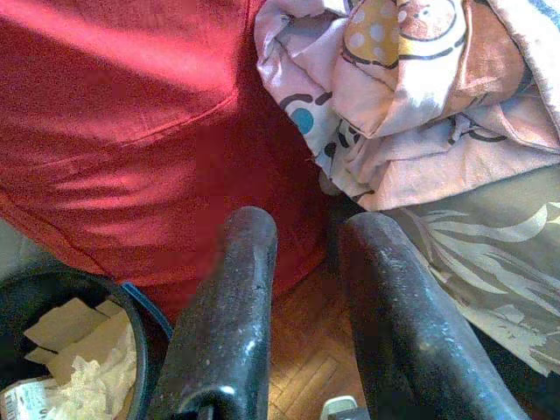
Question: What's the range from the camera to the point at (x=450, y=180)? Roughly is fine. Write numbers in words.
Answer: three hundred fifteen millimetres

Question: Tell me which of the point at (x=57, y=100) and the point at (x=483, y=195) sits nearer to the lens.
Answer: the point at (x=57, y=100)

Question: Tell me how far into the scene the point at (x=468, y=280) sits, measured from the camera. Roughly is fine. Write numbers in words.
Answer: three hundred ninety-four millimetres

